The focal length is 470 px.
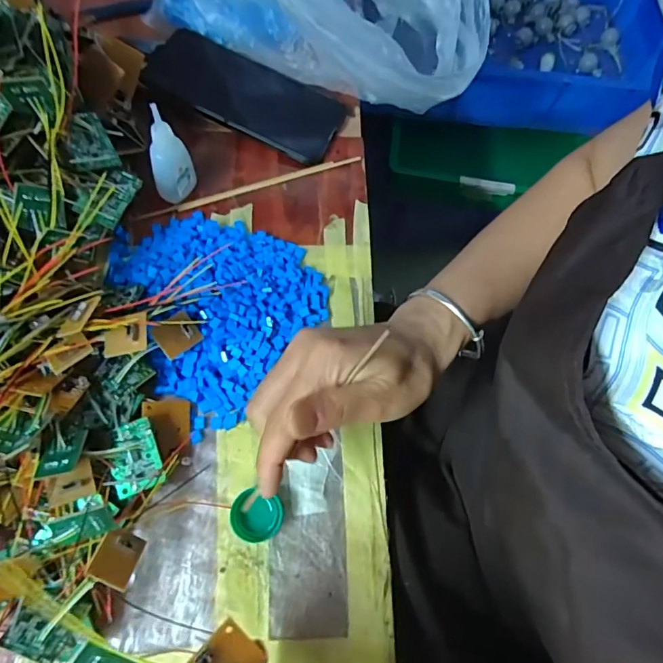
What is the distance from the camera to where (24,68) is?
30.3cm

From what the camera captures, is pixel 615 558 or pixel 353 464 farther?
pixel 353 464

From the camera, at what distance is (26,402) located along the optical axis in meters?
0.292

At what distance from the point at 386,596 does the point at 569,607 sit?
0.405 feet

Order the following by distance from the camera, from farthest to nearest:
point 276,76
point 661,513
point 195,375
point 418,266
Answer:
point 418,266 > point 276,76 > point 195,375 > point 661,513

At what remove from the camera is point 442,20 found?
46.2 centimetres

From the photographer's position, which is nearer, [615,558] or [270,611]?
[615,558]

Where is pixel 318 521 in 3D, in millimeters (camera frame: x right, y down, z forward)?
(-8, 124, 305)

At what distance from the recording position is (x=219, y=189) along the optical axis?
409 millimetres

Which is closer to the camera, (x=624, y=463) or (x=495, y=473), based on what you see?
(x=624, y=463)

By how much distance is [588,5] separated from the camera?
104.3cm

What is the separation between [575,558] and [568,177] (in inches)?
10.03

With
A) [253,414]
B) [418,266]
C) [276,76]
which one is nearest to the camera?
[253,414]

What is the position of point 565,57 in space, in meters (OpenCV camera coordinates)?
(0.494, -0.578, 0.987)

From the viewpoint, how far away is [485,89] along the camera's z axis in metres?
0.815

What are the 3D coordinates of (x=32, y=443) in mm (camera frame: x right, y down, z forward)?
(-171, 64, 267)

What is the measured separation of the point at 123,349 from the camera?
29.4 centimetres

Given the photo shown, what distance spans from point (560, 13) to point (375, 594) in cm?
122.1

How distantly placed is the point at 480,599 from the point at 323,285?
9.84 inches

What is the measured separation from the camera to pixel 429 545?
0.337 meters

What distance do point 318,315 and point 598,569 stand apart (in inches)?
9.09

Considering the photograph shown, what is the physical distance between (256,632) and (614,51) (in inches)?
48.22

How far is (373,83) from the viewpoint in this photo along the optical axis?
15.78 inches
